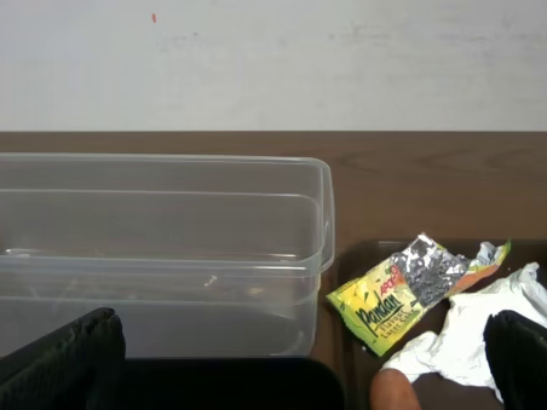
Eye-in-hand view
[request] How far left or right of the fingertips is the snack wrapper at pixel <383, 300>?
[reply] 2.4 inches right
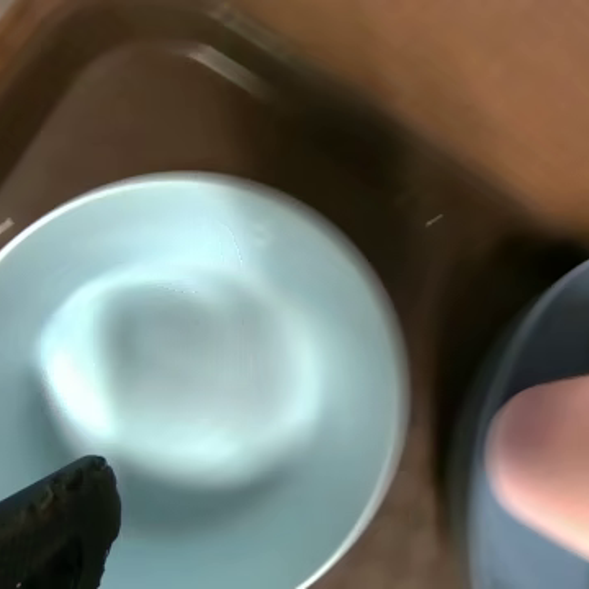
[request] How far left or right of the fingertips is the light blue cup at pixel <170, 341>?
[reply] 2.5 inches left
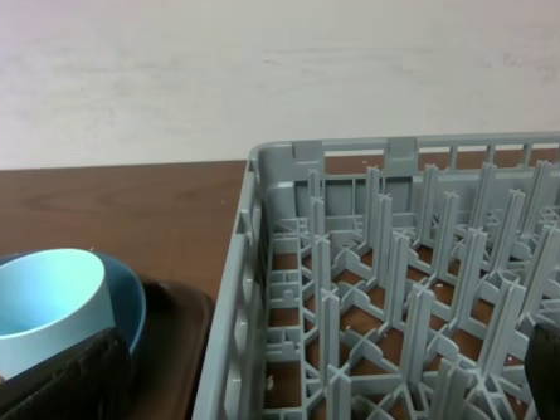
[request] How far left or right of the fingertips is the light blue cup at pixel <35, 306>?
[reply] 7.4 inches left
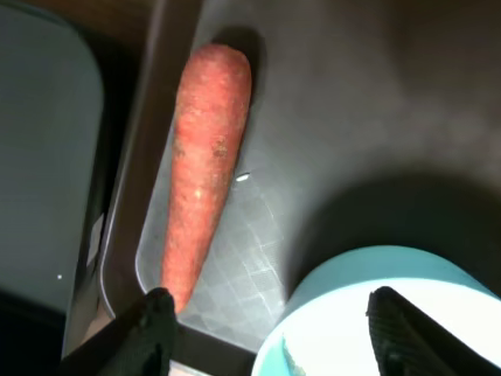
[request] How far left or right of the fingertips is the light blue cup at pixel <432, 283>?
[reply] 2.4 inches right
